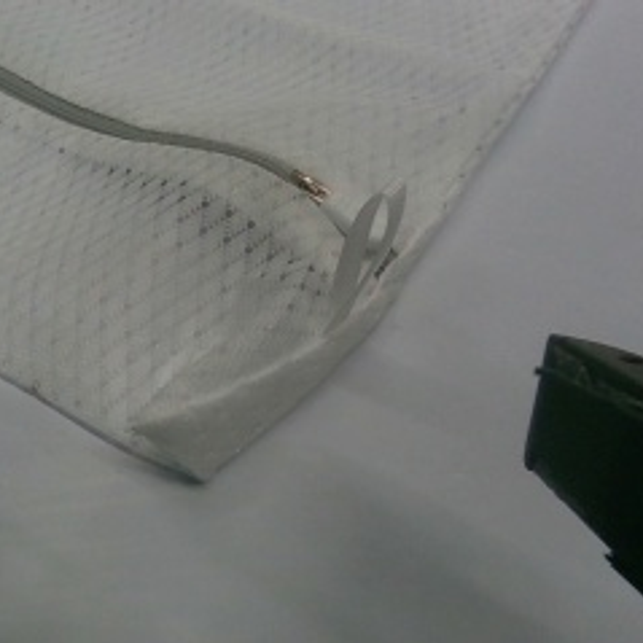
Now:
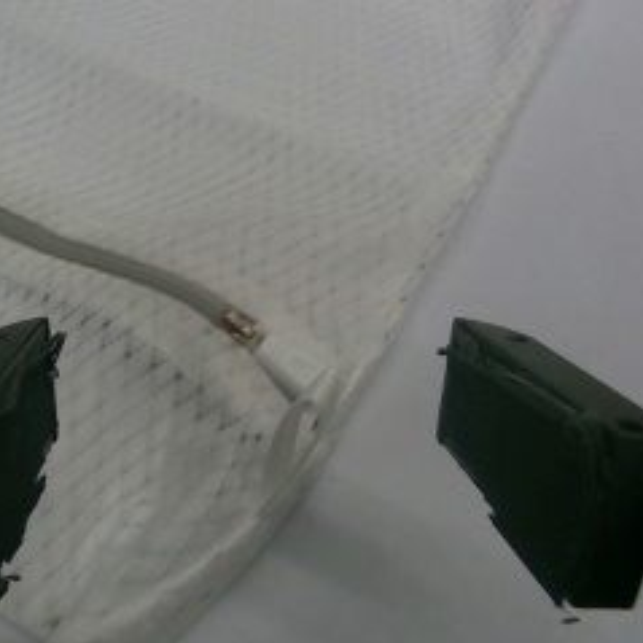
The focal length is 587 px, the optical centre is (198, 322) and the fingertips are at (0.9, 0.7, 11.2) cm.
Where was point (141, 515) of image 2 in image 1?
[216, 340]
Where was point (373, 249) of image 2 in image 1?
[432, 132]
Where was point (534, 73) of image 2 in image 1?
out of view
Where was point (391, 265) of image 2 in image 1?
[449, 145]
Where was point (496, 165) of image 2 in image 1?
[554, 68]
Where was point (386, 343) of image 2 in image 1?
[444, 211]
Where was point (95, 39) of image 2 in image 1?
out of view
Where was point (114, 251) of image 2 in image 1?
[189, 134]
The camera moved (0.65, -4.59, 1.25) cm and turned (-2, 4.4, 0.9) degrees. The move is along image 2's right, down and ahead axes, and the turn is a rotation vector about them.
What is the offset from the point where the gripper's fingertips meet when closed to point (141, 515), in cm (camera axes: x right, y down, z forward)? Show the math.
In image 1: (216, 340)
Lens distortion: small
Without the rotation = (216, 340) rotated by (2, -4.4, -0.9) degrees = (171, 320)
Parallax in y = 320 - 515 = -195 px
Pixels from centre = 320 - 322 = -2 px
Depth = (focal length * move down - pixels from centre * move ahead) / parallax = (587 * (-4.59) - (-2) * 1.25) / (-195) = (-2694.33 - (-2.5)) / (-195) = -2691.83 / (-195) = 13.8 cm
Right of the camera = (x - centre x) * depth / focal length = (141 - 198) * 13.8 / 587 = -1.3 cm
Down from the camera = (y - centre y) * depth / focal length = (515 - 322) * 13.8 / 587 = 4.5 cm
Offset = (right, down, depth) - fingertips = (-1.3, 4.5, 13.8) - (0.9, 0.7, 11.2) = (-2.2, 3.8, 2.6) cm
Would the fingertips close on that exact spot? no
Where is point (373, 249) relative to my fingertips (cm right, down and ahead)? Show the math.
In image 1: (432, 132)
Lens distortion: small
Without the rotation = (432, 132) rotated by (2, -4.4, -0.9) degrees = (381, 111)
Parallax in y = 111 - 249 = -138 px
Pixels from centre = 111 - 322 = -211 px
Depth = (focal length * move down - pixels from centre * move ahead) / parallax = (587 * (-4.59) - (-211) * 1.25) / (-138) = (-2694.33 - (-263.75)) / (-138) = -2430.58 / (-138) = 17.6 cm
Right of the camera = (x - centre x) * depth / focal length = (373 - 198) * 17.6 / 587 = 5.2 cm
Down from the camera = (y - centre y) * depth / focal length = (249 - 322) * 17.6 / 587 = -2.2 cm
Offset = (right, down, depth) - fingertips = (5.2, -2.2, 17.6) - (0.9, 0.7, 11.2) = (4.3, -2.9, 6.4) cm
Would the fingertips close on that exact spot? no
